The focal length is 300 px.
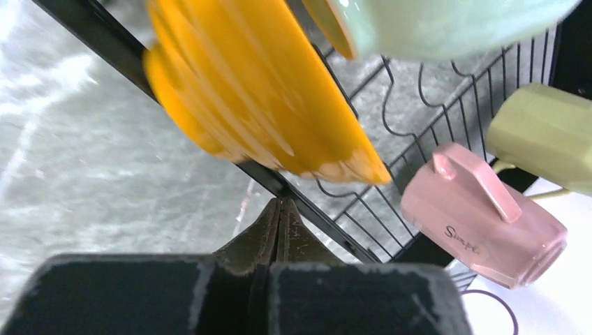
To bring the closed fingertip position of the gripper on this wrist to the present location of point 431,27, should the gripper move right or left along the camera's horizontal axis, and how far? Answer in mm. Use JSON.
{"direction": "right", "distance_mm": 54}

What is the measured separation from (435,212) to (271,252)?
8.85 inches

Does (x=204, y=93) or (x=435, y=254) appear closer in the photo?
(x=204, y=93)

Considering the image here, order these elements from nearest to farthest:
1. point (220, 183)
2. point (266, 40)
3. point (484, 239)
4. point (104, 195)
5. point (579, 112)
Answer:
point (266, 40) < point (104, 195) < point (220, 183) < point (484, 239) < point (579, 112)

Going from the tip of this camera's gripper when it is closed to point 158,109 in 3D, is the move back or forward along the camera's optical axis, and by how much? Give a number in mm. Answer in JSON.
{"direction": "forward", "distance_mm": 19}

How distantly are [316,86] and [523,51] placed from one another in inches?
13.60

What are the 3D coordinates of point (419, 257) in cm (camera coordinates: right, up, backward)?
(15.7, -11.0, -37.7)

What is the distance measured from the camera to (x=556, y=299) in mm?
579

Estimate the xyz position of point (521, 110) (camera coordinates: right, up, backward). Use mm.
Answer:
(215, 56, -284)

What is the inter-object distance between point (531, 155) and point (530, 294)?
50.3 centimetres

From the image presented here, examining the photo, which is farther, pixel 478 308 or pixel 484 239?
pixel 478 308

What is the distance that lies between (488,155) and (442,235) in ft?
0.650

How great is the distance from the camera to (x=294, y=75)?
85mm

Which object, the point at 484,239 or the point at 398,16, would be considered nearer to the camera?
the point at 398,16

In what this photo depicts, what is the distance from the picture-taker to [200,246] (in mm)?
237

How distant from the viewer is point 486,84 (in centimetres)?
31.4

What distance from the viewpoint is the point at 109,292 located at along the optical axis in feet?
0.104

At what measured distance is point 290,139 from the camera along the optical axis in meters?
0.105

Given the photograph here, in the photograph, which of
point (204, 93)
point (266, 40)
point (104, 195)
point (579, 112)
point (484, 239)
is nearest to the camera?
point (266, 40)

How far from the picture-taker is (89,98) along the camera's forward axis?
14.9 centimetres

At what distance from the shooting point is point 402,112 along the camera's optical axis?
0.887 ft

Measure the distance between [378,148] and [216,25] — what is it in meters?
0.222

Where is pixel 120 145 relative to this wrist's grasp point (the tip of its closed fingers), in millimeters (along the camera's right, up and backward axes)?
(-92, 31, -19)

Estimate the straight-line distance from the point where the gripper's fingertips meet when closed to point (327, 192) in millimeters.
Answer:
133

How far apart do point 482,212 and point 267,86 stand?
0.223 metres

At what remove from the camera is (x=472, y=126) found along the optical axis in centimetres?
34.4

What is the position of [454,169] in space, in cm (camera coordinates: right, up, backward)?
(13.1, 0.0, -24.6)
